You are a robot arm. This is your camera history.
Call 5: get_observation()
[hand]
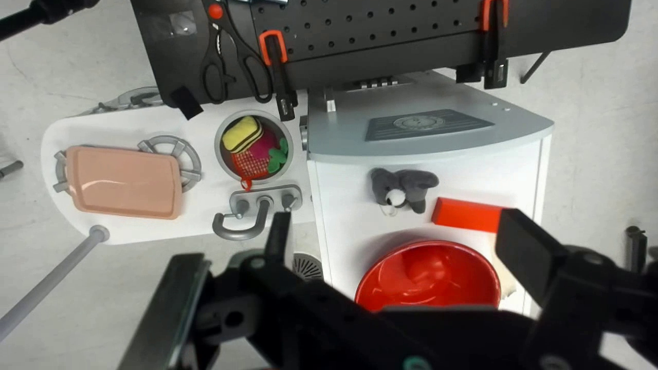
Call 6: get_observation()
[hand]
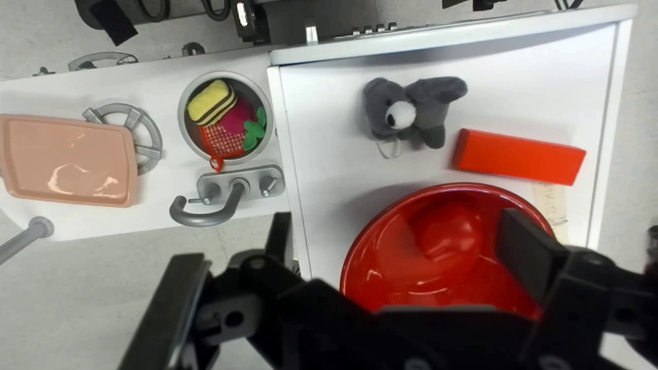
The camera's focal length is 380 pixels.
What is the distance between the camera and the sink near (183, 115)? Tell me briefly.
Roughly 64.0 cm.
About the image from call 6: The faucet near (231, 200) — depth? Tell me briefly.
Estimated at 60.0 cm.
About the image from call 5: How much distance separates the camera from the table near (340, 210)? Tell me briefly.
Approximately 41.9 cm.
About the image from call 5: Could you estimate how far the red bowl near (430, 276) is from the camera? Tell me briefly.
Estimated at 41.7 cm.
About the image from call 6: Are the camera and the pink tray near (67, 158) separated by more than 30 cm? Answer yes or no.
Yes.
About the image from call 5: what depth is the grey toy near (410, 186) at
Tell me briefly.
37.0 cm or so.
